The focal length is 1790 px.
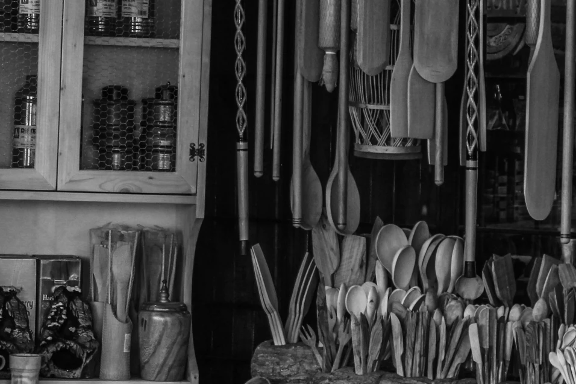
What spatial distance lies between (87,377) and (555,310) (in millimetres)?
1427

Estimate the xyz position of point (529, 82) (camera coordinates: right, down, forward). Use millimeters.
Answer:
(650, -293, 4789)

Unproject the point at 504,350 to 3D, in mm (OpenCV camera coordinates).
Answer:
(569, 417, 4701)

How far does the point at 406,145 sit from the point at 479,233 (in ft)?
1.28

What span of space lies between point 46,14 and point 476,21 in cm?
124

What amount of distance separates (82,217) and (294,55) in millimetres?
822

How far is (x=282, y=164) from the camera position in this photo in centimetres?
556

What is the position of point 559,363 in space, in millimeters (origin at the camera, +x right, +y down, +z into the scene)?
(689, 435, 4530)

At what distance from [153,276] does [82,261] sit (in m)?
0.23

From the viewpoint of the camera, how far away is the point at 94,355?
17.3 feet

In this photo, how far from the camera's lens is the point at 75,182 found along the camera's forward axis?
17.0ft

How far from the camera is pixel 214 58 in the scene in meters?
5.56

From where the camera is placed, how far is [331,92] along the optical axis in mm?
5406

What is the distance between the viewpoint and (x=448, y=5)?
16.2 ft

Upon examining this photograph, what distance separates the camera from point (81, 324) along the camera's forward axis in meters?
5.25

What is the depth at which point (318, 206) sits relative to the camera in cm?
521

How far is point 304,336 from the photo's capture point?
204 inches

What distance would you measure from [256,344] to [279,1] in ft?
3.58
